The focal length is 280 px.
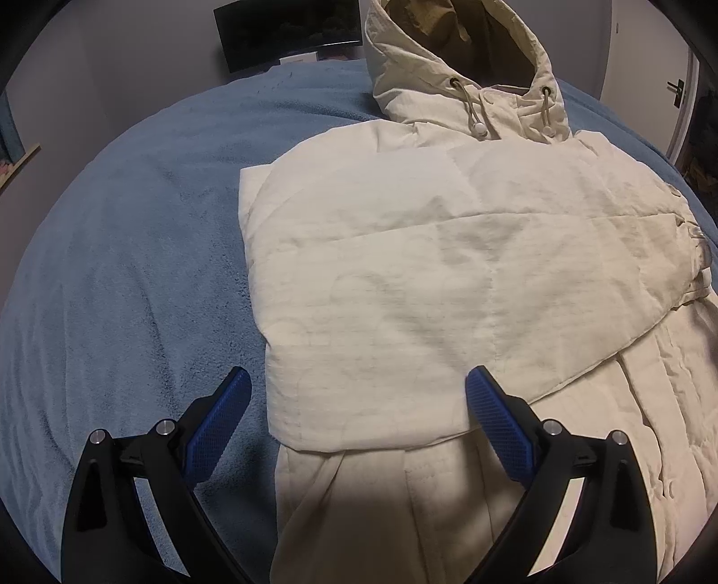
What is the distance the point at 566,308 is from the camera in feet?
0.378

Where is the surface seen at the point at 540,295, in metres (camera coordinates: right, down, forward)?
(0.091, -0.001, 0.117)

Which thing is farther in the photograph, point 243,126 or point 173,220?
point 243,126

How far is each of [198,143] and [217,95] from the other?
349mm

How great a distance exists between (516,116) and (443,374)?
11.97 inches

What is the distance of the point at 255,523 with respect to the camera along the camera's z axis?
0.105 metres

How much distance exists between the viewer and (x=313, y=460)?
0.348ft

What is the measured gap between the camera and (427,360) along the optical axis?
0.115 meters

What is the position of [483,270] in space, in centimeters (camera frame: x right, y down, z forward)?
(5.9, -1.2, 12.1)

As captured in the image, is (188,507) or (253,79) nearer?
(188,507)

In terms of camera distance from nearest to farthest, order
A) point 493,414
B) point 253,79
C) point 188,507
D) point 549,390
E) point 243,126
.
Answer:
point 188,507 < point 493,414 < point 549,390 < point 243,126 < point 253,79

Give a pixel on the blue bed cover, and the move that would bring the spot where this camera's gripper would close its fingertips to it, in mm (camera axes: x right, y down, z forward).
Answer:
(134, 269), offset (-214, -61, 72)

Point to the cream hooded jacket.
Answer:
(449, 269)

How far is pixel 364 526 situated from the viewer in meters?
0.089

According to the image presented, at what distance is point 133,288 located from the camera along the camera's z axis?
192 millimetres

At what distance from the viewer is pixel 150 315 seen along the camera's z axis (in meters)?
0.179

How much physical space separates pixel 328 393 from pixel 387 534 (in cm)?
7.0

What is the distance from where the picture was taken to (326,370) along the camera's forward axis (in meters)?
0.116

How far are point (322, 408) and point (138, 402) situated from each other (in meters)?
0.150
